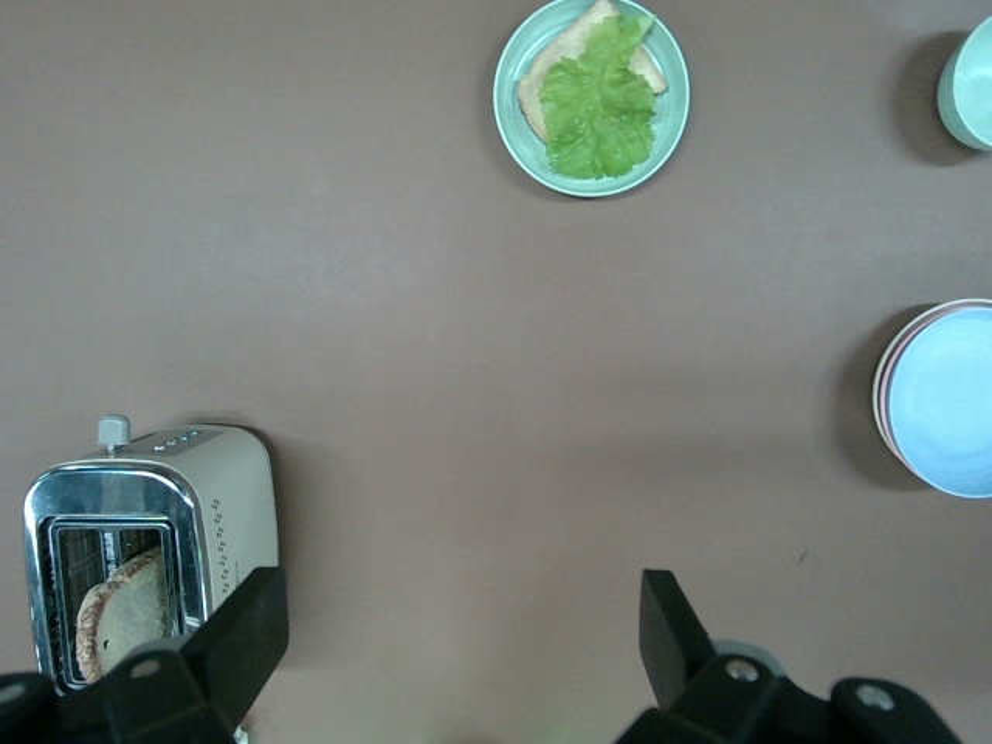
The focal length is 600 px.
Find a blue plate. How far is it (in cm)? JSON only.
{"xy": [941, 378], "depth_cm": 64.6}
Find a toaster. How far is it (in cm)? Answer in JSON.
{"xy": [183, 492], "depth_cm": 50.0}
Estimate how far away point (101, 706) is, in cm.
9.9
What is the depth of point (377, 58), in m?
0.623
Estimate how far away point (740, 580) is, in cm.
69.2
